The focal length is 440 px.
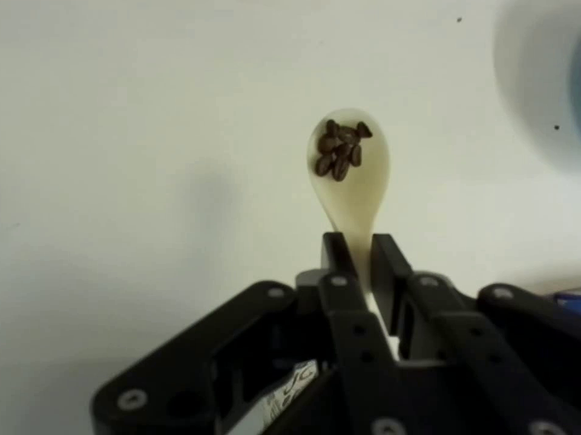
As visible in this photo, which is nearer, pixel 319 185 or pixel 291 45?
pixel 319 185

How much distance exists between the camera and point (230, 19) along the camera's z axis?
0.329 m

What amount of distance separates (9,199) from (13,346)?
0.302ft

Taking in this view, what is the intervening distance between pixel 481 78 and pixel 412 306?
0.341 meters

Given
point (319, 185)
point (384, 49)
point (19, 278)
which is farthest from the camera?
point (384, 49)

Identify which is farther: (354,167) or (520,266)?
(520,266)

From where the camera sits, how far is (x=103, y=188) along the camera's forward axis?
292 mm

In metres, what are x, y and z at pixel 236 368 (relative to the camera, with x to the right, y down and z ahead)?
(-0.013, 0.035, 0.103)

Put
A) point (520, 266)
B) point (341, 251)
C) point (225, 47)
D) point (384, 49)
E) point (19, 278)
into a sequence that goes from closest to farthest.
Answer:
point (341, 251) < point (19, 278) < point (225, 47) < point (384, 49) < point (520, 266)

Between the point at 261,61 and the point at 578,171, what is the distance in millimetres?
313

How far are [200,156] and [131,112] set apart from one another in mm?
54

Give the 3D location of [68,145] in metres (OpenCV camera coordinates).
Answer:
(-0.146, -0.047, 0.287)

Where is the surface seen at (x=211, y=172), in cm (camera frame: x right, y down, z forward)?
(-5.6, -3.2, 31.5)

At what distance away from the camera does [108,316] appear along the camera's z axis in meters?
0.286

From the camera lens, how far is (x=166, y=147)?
307 millimetres

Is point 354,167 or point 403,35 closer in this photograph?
point 354,167

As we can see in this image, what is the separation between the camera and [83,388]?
0.913 feet

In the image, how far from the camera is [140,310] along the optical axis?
0.293 metres

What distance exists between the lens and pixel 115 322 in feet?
0.943

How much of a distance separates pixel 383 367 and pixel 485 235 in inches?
13.11

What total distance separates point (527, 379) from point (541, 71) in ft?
1.379

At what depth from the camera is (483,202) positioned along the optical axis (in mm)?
387

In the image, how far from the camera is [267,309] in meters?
0.112
